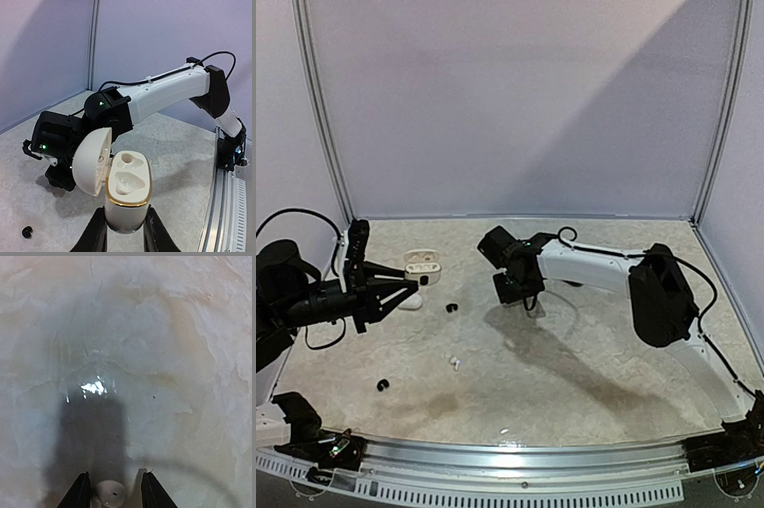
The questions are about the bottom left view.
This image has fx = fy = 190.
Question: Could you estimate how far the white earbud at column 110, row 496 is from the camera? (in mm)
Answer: 95mm

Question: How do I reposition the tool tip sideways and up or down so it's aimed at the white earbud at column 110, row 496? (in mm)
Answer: left: 3mm; down: 10mm

